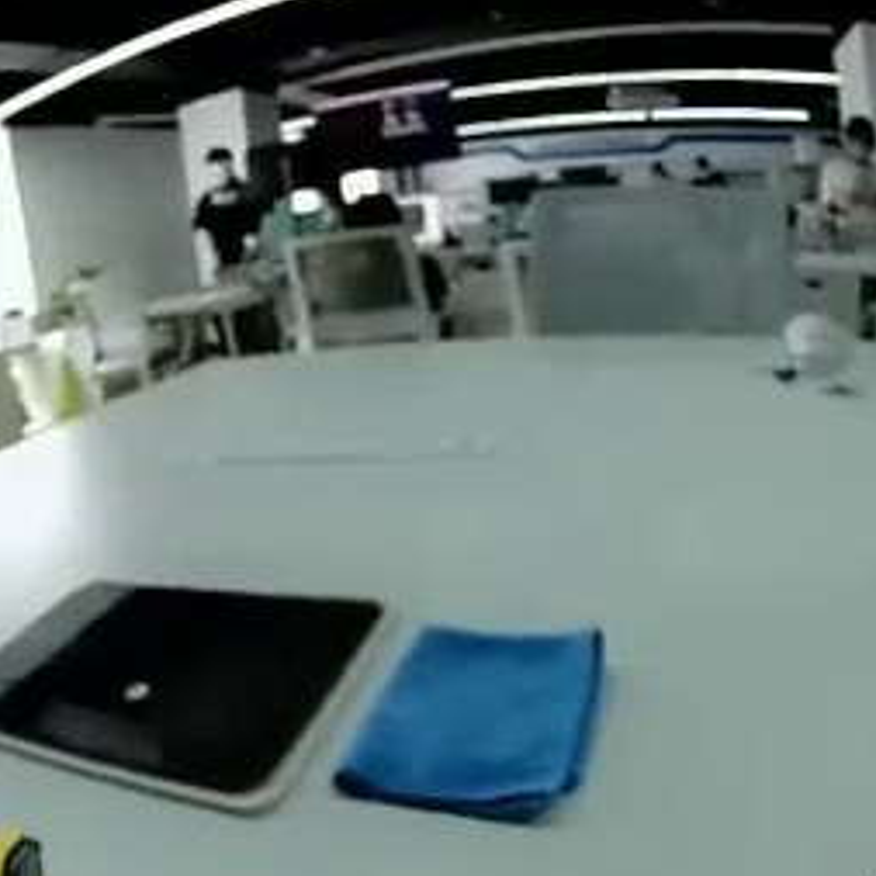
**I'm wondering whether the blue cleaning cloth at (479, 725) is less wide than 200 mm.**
yes

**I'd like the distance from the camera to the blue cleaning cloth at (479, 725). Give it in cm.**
29.1

